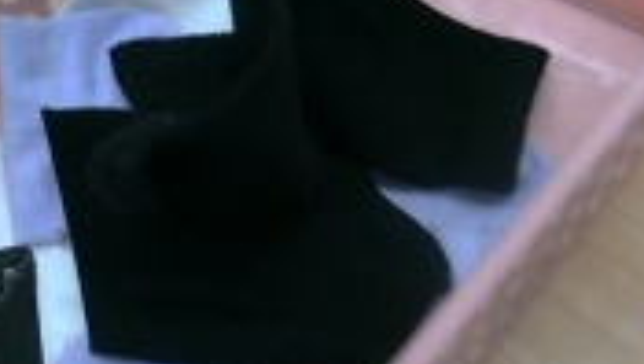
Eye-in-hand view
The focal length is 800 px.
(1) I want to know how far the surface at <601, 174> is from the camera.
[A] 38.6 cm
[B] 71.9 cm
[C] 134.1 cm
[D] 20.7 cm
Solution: [D]
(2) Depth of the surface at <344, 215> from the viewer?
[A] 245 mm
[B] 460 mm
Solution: [A]
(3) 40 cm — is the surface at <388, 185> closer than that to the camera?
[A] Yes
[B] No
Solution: [A]
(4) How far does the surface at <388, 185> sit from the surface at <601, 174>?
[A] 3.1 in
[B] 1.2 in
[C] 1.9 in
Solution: [A]
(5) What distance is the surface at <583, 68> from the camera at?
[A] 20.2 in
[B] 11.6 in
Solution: [B]
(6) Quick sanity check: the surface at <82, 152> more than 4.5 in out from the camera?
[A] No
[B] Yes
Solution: [B]
